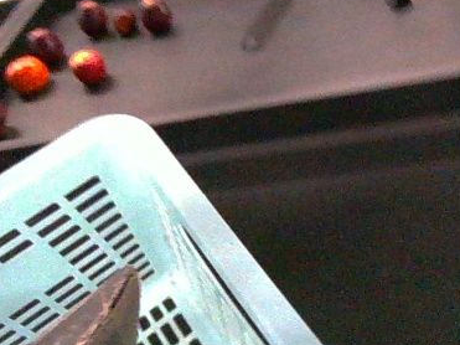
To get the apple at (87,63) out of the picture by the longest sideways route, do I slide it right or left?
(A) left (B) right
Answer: B
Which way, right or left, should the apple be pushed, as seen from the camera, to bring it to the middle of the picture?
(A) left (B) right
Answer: B
